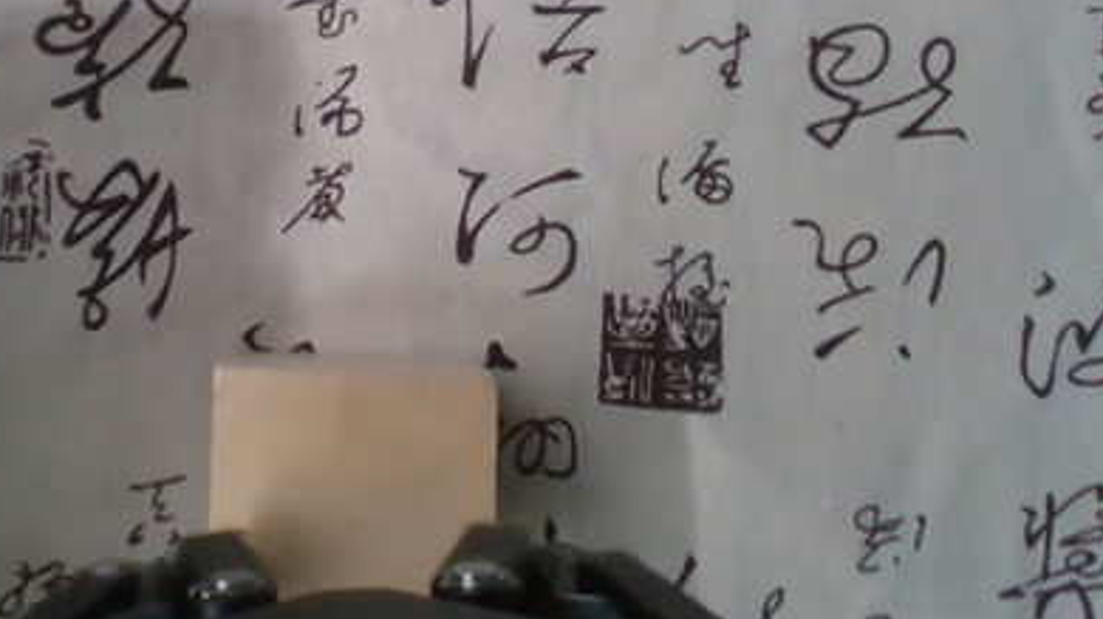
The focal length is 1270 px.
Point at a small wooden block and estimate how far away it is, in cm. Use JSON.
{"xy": [352, 436], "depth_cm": 26.4}
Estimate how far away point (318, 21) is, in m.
0.325
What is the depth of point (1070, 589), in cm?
32.1
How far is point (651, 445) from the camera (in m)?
0.322
